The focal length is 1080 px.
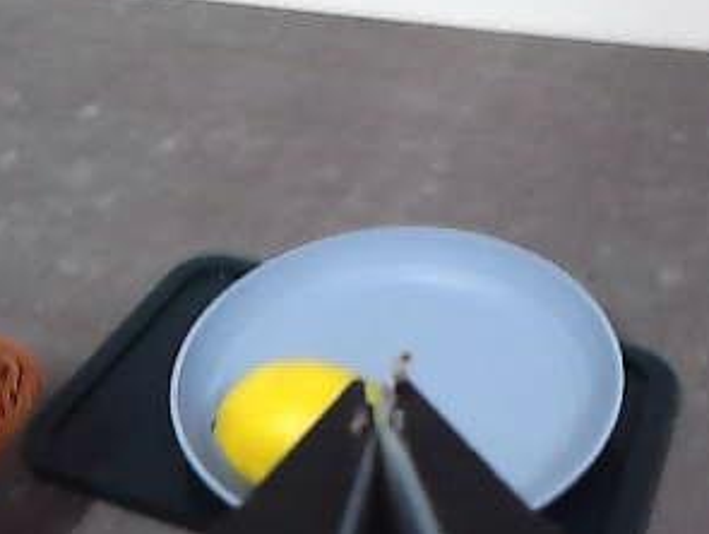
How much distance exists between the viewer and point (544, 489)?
0.436 m

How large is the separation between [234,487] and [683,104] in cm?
42.2

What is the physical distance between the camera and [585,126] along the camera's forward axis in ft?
2.264

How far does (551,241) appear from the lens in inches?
23.49

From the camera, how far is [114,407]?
19.99 inches

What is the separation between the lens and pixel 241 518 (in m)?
0.096

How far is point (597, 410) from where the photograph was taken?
0.460m

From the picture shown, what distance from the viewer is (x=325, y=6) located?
0.857 metres

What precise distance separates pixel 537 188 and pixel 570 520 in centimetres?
24.7

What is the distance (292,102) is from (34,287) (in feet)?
0.759

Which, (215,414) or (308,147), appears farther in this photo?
(308,147)

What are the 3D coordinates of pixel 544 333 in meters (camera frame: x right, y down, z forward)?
(0.089, 0.031, 0.508)

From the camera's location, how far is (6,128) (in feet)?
2.382

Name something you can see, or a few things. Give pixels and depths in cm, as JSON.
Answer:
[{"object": "plate", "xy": [505, 349], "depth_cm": 50.8}]

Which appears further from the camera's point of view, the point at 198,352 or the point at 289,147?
the point at 289,147

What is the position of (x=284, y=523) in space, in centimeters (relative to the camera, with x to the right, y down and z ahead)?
(-0.6, 2.2, 9.5)

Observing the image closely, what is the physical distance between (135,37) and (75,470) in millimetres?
445

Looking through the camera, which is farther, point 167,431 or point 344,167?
point 344,167
